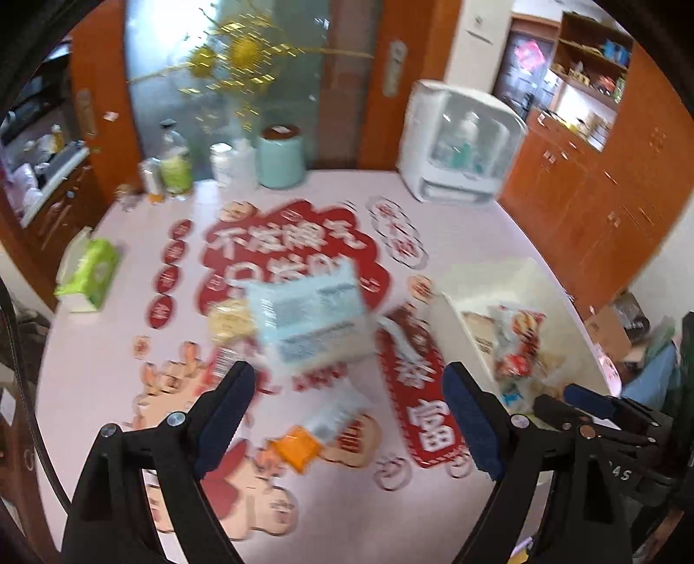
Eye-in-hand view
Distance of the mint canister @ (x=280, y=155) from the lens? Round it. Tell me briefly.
It's about 50 centimetres away.
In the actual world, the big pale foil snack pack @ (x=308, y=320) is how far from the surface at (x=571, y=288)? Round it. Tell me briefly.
Close to 196 centimetres.
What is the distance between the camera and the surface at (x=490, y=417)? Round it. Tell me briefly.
Maybe 7 centimetres.
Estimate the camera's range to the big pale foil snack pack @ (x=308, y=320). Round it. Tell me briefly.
Maybe 32 centimetres.
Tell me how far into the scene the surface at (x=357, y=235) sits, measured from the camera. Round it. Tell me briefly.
Depth: 50 centimetres.
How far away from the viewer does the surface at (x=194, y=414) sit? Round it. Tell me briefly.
That's 7 centimetres.
